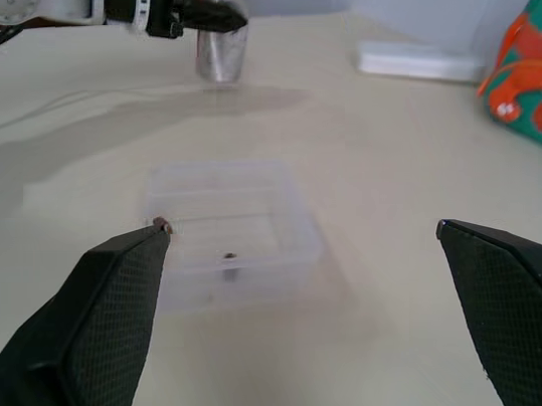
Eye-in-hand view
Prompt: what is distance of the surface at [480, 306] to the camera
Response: roughly 8.3cm

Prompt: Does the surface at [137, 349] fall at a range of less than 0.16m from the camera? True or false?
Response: true

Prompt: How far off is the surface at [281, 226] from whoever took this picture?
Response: roughly 32.4cm

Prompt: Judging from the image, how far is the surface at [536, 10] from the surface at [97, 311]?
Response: roughly 61.1cm

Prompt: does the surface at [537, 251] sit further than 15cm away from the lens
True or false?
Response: false

